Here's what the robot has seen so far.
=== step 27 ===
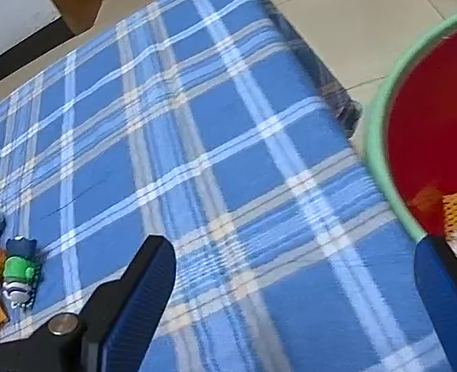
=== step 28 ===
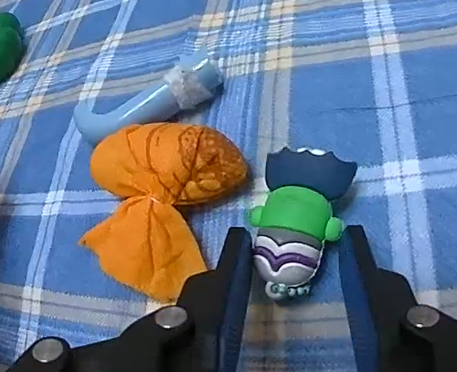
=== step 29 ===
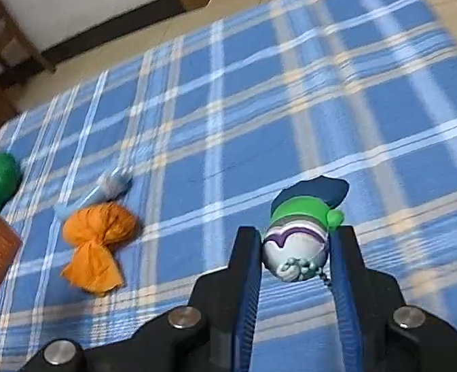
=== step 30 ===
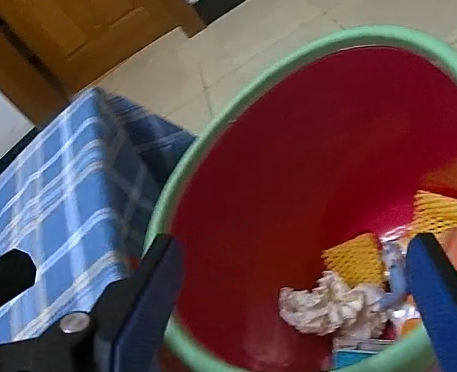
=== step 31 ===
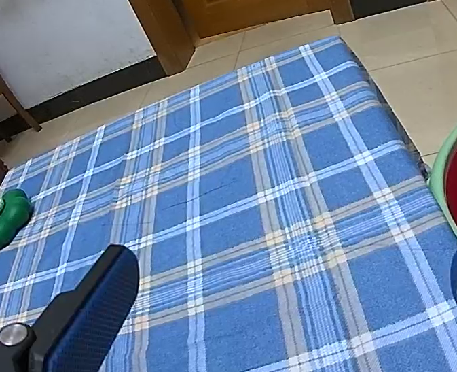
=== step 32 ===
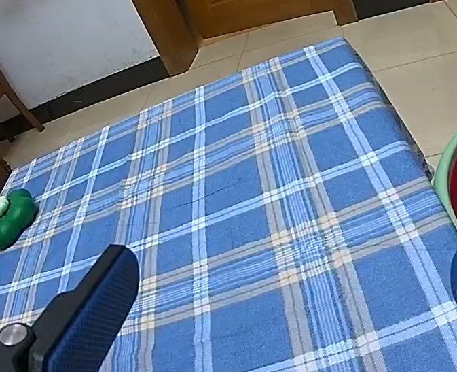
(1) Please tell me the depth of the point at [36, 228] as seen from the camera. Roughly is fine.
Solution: 478 mm.
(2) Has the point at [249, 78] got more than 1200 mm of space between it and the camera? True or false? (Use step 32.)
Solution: False.
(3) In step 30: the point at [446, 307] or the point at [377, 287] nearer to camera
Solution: The point at [446, 307].
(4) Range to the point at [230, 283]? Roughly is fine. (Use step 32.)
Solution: 298 mm.
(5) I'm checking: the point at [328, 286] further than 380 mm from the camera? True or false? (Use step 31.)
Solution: False.
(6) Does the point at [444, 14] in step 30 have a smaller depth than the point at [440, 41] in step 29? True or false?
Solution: False.
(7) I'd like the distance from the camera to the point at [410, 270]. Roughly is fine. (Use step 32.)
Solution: 237 mm.
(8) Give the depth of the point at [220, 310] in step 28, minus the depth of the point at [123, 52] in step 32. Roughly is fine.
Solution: -1986 mm.
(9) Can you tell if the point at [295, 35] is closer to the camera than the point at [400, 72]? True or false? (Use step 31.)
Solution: False.
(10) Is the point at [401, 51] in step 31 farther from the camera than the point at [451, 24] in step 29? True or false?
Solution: True.
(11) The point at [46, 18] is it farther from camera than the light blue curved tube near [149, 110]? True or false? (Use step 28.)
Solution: True.
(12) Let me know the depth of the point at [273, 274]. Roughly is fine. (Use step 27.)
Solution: 191 mm.
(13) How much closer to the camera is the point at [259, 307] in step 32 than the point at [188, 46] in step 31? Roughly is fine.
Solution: 1893 mm.
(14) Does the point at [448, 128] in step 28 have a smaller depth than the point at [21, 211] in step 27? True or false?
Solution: True.
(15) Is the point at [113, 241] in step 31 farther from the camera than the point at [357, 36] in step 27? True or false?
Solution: False.
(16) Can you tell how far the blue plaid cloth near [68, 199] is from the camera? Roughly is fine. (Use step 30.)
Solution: 349 mm.
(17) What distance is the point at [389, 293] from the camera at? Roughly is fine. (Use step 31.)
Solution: 232 mm.
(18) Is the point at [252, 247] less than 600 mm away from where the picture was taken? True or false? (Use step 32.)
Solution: True.
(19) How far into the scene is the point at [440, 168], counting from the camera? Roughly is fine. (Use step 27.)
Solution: 367 mm.
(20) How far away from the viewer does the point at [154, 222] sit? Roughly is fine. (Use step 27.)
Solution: 241 mm.
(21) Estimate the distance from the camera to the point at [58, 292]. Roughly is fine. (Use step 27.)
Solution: 246 mm.
